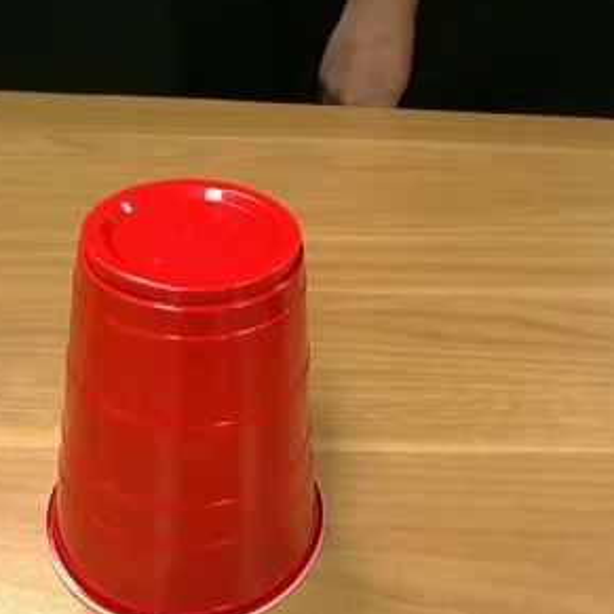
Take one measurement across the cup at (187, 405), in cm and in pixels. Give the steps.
Real size ≈ 7.0 cm
Opposite edges: (66, 405), (307, 405)
Size in the image = 307 − 66 = 241 px
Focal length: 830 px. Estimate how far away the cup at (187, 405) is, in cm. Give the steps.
Depth = focal length × real size ÷ size in the image = 830 × 7.0 ÷ 241 = 24.1 cm
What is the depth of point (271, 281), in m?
0.217
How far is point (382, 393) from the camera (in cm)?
34.8
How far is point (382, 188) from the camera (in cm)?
51.0
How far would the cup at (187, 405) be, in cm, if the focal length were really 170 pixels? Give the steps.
Depth = focal length × real size ÷ size in the image = 170 × 7.0 ÷ 241 = 4.9 cm
